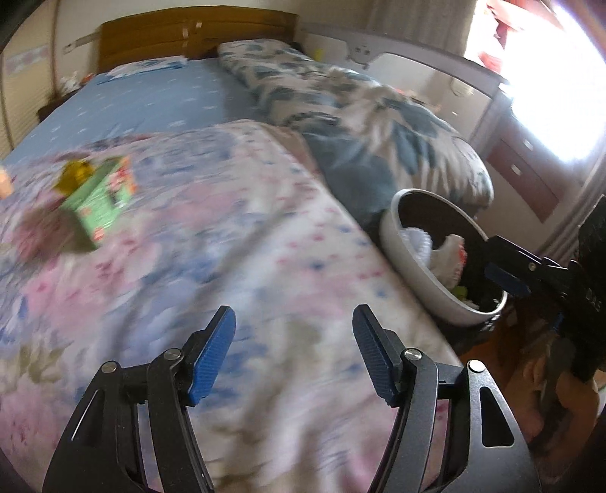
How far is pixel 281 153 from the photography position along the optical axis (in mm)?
302

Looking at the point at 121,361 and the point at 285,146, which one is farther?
the point at 285,146

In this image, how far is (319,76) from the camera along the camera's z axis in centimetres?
82.4

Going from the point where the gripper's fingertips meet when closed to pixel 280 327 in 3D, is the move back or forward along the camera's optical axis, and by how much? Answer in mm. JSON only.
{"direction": "forward", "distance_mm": 23}

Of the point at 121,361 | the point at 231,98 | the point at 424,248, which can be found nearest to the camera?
the point at 121,361

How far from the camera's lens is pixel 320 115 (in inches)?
14.51

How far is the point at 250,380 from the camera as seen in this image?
127 millimetres

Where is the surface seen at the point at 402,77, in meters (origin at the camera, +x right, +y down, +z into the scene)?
(0.533, -0.822, 0.803)

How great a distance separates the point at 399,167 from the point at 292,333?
319mm

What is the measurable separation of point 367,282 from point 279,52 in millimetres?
1782

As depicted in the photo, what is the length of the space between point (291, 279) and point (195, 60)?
2056mm

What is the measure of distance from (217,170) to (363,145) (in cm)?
23.9

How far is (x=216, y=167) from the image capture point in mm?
258

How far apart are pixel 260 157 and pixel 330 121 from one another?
0.547 feet

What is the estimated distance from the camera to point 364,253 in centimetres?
21.1

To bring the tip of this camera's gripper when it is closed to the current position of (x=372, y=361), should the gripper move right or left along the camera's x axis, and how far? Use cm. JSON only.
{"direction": "right", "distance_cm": 3.3}

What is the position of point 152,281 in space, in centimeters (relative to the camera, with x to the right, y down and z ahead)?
(-10.6, 2.5, 15.5)

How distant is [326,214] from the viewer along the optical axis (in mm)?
235

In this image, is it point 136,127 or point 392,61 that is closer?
point 136,127

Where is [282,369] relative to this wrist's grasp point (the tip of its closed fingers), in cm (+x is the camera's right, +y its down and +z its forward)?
(-0.6, 4.1, 0.4)

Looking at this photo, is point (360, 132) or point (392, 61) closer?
point (360, 132)

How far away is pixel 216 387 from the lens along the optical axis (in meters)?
0.120

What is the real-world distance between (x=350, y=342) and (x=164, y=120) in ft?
2.279

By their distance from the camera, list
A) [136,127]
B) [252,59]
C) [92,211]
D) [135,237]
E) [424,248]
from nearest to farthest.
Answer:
1. [92,211]
2. [135,237]
3. [424,248]
4. [136,127]
5. [252,59]

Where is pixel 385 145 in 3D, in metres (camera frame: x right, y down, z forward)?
(0.163, -0.180, 0.357)

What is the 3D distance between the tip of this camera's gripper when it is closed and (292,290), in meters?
0.043

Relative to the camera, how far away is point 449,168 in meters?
0.374
